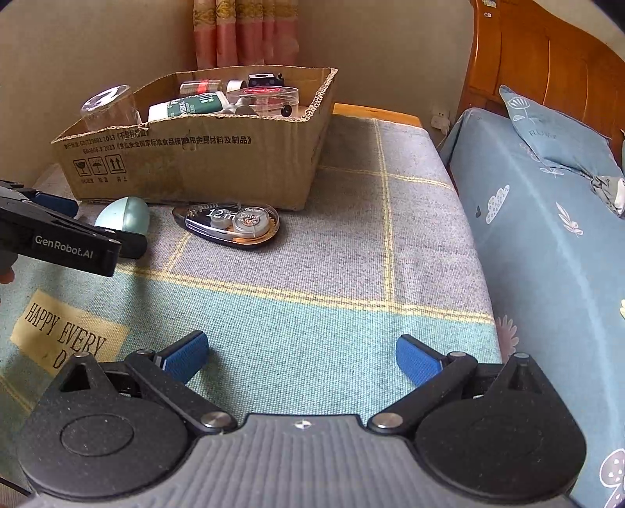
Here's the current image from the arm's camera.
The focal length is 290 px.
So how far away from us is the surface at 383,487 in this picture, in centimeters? 3.8 centimeters
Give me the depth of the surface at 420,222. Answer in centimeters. 21.9 centimeters
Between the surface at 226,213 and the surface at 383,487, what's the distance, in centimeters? 19.5 centimeters
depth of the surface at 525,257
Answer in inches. 19.4 inches
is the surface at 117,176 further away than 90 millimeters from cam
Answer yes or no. yes
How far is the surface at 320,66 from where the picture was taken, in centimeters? 108.6 centimeters
